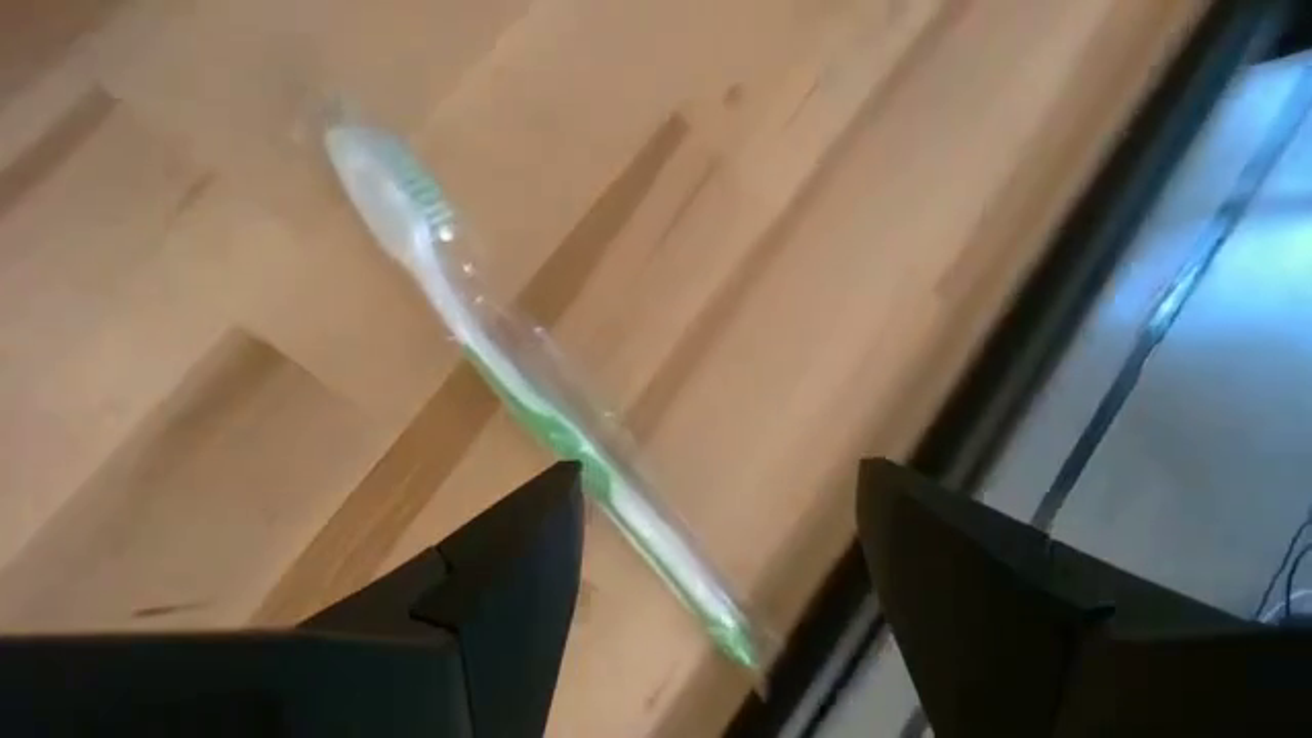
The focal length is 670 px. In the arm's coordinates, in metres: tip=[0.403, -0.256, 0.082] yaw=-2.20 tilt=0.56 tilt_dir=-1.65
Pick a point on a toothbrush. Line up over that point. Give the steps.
Toothbrush: pixel (521, 411)
Going straight down, the gripper lands at: (581, 421)
Offset right in the picture ≈ -0.015 m
Offset up in the picture ≈ 0.004 m
Picture right, in the arm's axes = (cos(yaw), sin(yaw)) = (cos(-2.20), sin(-2.20)) = (-0.589, -0.808)
Picture up, in the arm's axes = (-sin(yaw), cos(yaw)) = (0.808, -0.589)
Move = offset right * picture right + offset up * picture up = -0.015 * (-0.589, -0.808) + 0.004 * (0.808, -0.589) = (0.012, 0.010) m
New position = tip + move = (0.403, -0.256) + (0.012, 0.010) = (0.415, -0.246) m
Distance to move = sqrt(0.012^2 + 0.010^2) = 0.016 m
Already lined up (within 0.02 m)? 0.016 < 0.02, so yes
